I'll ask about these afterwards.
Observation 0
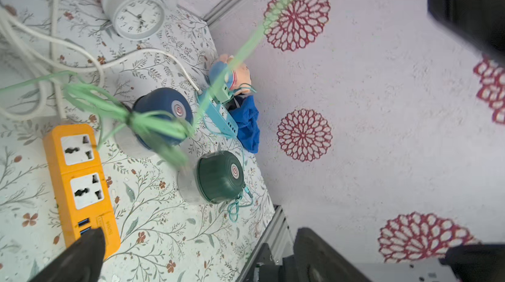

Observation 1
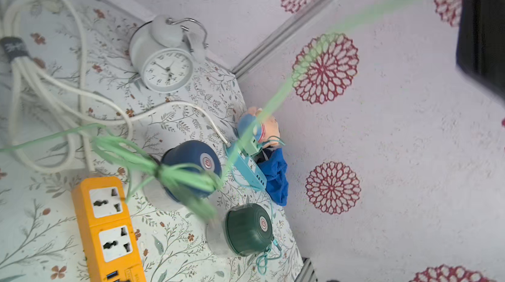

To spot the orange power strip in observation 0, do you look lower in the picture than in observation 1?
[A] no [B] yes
[A] no
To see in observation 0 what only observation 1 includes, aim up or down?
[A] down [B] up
[B] up
